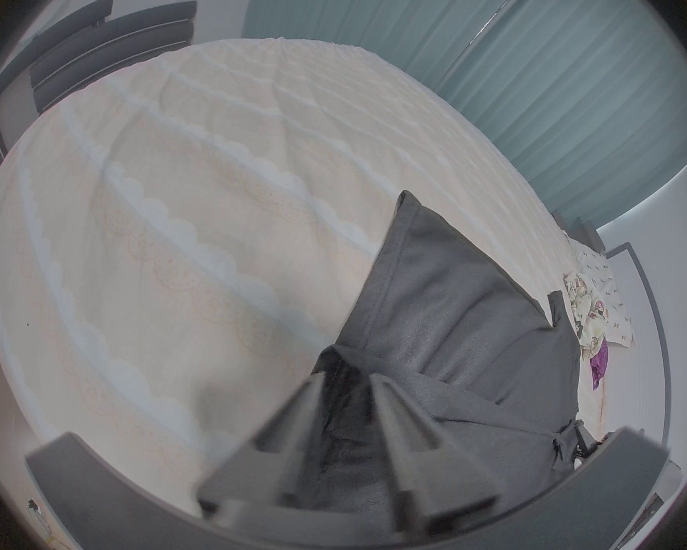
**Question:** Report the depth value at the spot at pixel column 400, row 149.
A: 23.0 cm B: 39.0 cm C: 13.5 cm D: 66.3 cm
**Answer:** A: 23.0 cm

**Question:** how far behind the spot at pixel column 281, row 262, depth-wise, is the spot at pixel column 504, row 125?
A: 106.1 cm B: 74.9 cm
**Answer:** B: 74.9 cm

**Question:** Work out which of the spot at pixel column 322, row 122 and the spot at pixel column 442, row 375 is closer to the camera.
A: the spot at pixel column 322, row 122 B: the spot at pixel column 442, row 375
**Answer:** B: the spot at pixel column 442, row 375

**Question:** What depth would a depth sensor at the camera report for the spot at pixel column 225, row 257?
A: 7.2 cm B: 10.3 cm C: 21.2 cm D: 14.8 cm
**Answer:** B: 10.3 cm

